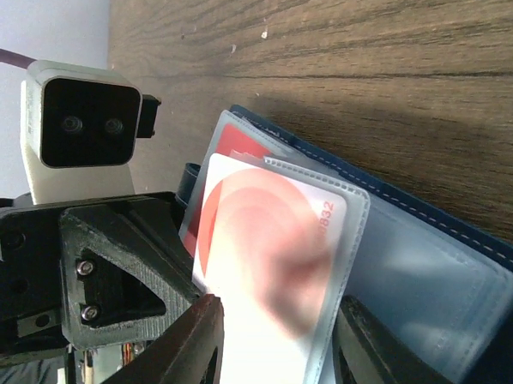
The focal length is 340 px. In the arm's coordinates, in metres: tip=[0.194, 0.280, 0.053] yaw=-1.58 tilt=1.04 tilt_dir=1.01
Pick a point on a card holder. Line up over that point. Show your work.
Card holder: at (511, 370)
Where the gripper would land: (280, 314)
Gap right in the image ≈ 0.045 m
Gap up in the image ≈ -0.007 m
Image right, in the arm's axes = (cos(yaw), sin(yaw)) = (cos(-1.58), sin(-1.58)) = (-0.009, -1.000)
Image up, in the arm's axes = (-sin(yaw), cos(yaw)) = (1.000, -0.009)
Move = gap right · image right + gap up · image up = 0.045 · (-0.009, -1.000) + (-0.007) · (1.000, -0.009) = (-0.007, -0.045) m
Target = tip + move = (0.194, 0.280) + (-0.007, -0.045) = (0.187, 0.235) m
Length of the move = √((-0.007)² + (-0.045)²) = 0.046 m
Already lined up (within 0.02 m)? 0.046 ≥ 0.02, so no
